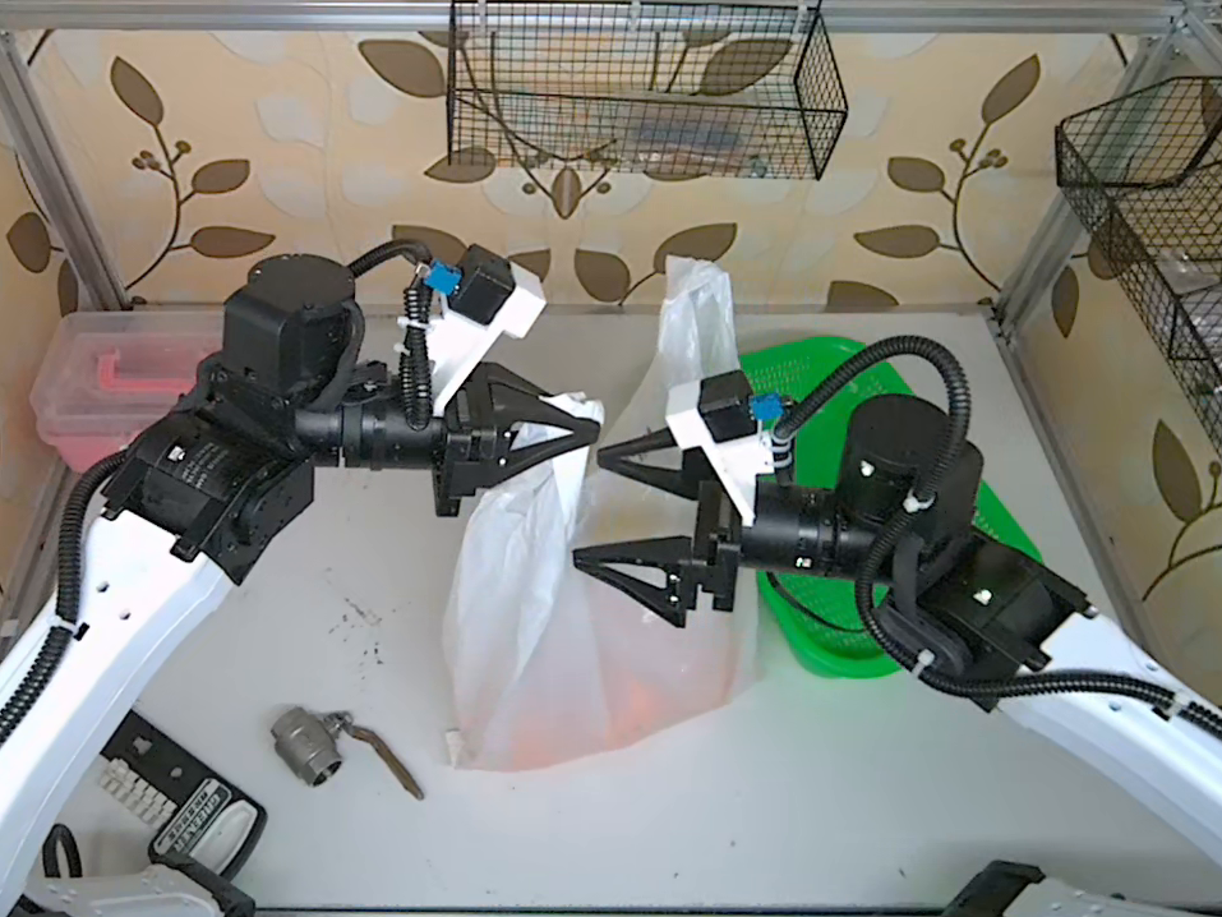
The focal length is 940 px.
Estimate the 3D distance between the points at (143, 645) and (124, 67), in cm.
78.7
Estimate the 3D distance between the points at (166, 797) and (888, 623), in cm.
63.7
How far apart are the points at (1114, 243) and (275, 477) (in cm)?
76.6
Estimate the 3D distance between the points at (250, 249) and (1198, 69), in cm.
104.8
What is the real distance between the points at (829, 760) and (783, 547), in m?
0.370
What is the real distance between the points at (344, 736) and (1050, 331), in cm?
98.6
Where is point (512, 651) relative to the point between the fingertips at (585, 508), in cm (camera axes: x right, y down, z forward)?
-4.8, 10.9, 5.0
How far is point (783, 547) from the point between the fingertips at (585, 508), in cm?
13.0
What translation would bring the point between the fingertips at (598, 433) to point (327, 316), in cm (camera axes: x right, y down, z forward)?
-14.9, -6.3, -9.3
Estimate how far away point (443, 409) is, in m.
0.538
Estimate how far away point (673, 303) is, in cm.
76.9
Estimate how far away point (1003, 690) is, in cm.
50.3
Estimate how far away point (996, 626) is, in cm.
50.8
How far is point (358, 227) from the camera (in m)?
1.173
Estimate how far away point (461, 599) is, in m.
0.701
